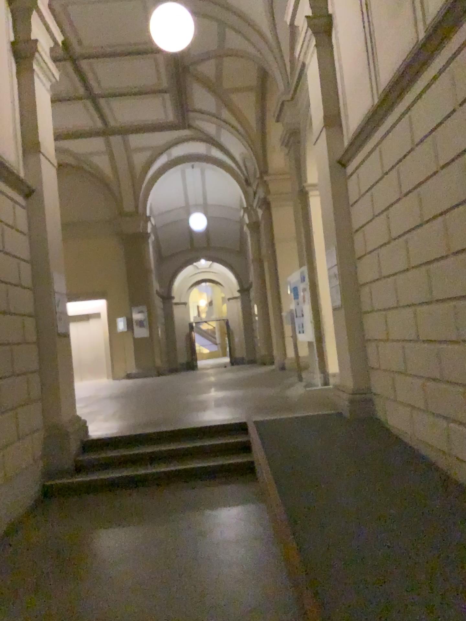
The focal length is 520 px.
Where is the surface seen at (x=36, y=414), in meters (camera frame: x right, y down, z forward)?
(-1.81, 1.03, 4.81)

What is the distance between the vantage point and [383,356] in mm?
4988

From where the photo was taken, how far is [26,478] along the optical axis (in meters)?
4.43

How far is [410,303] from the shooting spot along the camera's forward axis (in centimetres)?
418

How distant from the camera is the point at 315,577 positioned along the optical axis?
2.58 meters

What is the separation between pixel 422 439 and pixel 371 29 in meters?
3.48

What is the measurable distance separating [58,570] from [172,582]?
0.80 metres

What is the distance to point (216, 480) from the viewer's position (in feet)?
15.4

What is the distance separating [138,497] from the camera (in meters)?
4.44

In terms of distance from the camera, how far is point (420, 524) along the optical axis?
2902 millimetres

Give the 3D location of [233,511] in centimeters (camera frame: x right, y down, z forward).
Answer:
(1, 154, 384)

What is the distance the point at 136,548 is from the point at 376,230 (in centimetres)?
332

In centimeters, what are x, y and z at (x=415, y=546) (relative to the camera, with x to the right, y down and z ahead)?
(95, 125, 268)

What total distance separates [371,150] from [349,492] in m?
3.00

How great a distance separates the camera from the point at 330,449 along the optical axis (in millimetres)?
4316

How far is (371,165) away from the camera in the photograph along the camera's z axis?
4770 mm

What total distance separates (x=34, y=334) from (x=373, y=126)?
12.1ft

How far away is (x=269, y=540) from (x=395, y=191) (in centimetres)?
282
